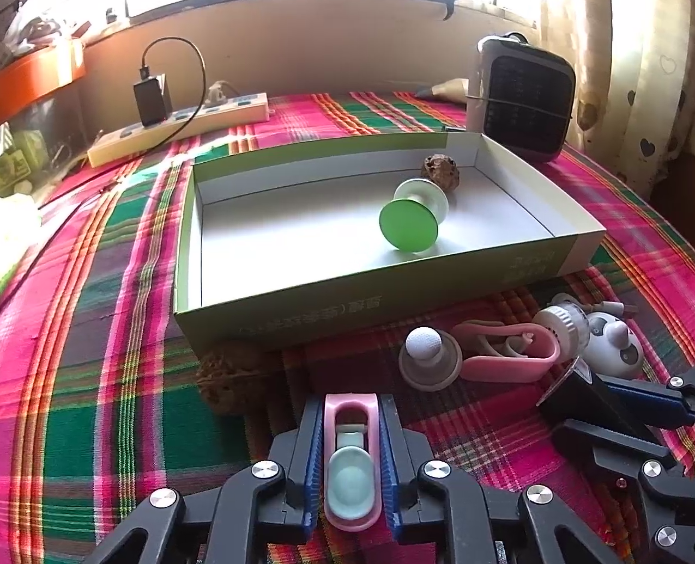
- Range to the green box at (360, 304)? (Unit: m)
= 0.136
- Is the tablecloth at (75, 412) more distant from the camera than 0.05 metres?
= yes
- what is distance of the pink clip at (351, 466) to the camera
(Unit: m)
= 0.091
